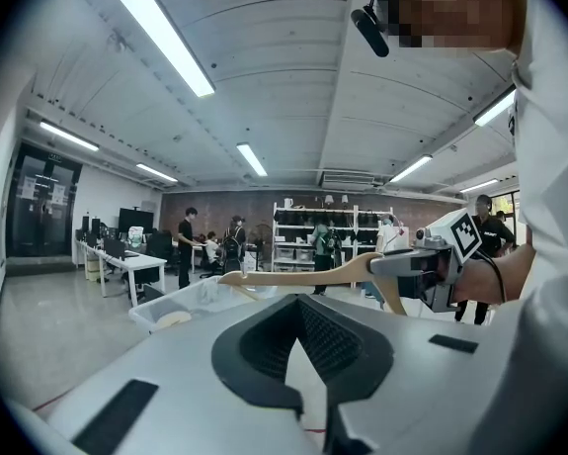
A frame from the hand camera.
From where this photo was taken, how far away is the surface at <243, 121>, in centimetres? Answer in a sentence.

The range from the camera to the surface at <243, 121> is 192.5 cm.

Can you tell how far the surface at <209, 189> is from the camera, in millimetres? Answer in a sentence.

The estimated depth of the surface at <209, 189> from the camera is 4434 mm.

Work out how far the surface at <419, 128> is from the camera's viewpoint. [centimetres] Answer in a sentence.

The distance from the camera to the surface at <419, 128> is 148.6 cm.

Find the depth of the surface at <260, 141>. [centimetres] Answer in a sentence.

The surface at <260, 141> has a depth from the camera of 250.1 cm.

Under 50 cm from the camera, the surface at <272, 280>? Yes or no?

yes

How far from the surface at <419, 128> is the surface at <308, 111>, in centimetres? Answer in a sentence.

The distance of the surface at <308, 111> from the surface at <419, 128> is about 176.0 cm.

